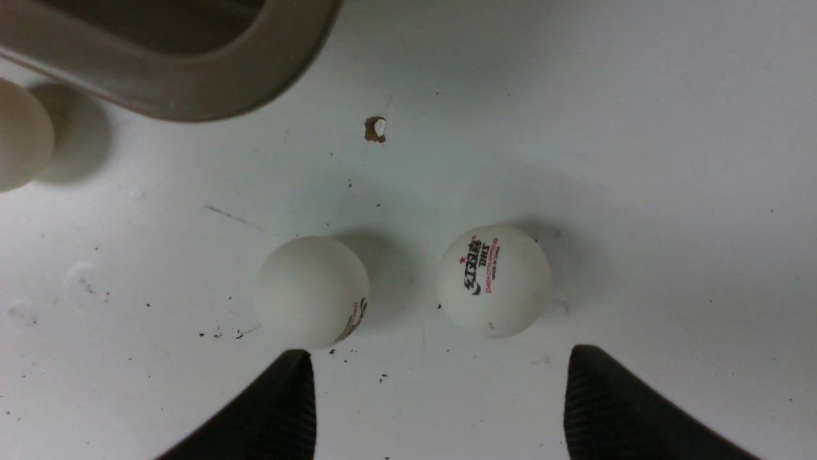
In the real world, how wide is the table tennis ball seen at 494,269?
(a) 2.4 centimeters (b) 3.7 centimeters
b

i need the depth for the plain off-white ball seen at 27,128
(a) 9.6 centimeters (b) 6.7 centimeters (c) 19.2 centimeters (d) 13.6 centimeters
c

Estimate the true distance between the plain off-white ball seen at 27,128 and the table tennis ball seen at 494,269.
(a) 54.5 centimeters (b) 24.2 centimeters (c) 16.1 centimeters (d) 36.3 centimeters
c

